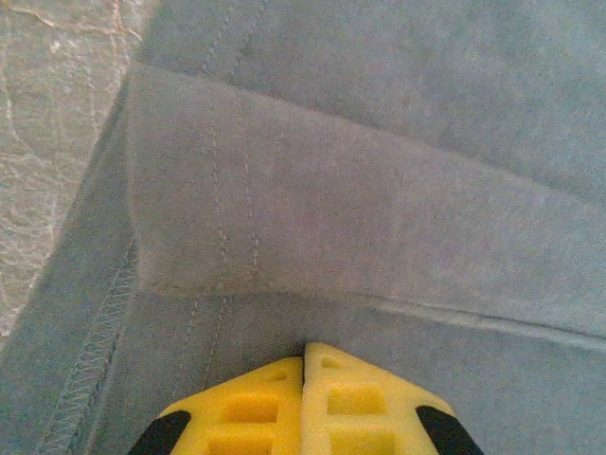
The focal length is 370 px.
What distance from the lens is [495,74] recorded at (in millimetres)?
94

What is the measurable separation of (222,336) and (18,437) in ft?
0.171

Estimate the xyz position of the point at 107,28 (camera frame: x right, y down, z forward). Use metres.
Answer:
(-0.043, -0.045, 0.083)

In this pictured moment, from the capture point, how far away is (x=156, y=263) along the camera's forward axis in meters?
0.086

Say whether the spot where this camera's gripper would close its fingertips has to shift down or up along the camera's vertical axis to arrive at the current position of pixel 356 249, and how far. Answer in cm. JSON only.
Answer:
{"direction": "up", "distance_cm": 2.9}

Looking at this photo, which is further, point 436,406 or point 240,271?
point 240,271

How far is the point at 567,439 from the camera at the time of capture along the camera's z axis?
103 millimetres

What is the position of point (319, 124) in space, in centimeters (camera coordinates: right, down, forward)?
(0.5, -2.5, 8.9)

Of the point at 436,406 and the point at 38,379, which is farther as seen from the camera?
the point at 38,379

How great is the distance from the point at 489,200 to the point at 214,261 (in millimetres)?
71

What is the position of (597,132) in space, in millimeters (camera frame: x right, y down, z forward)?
(79, -25, 98)

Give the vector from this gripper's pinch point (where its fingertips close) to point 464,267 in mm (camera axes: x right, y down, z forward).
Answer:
(42, -25, 2)

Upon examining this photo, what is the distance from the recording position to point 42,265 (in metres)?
0.084

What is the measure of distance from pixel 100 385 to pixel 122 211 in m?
0.042

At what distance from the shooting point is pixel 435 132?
93 millimetres

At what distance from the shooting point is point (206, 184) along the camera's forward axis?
0.086 m

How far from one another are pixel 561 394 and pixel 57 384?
13.1cm

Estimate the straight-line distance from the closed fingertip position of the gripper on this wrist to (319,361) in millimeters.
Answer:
12

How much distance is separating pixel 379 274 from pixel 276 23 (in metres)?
0.065

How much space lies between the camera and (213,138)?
86 millimetres

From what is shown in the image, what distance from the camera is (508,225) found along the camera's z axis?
0.317ft

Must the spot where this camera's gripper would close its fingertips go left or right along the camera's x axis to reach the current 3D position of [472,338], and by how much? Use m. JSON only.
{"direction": "right", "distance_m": 0.045}

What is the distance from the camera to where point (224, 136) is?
8.7cm

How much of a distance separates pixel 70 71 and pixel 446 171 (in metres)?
0.091

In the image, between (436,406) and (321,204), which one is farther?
(321,204)
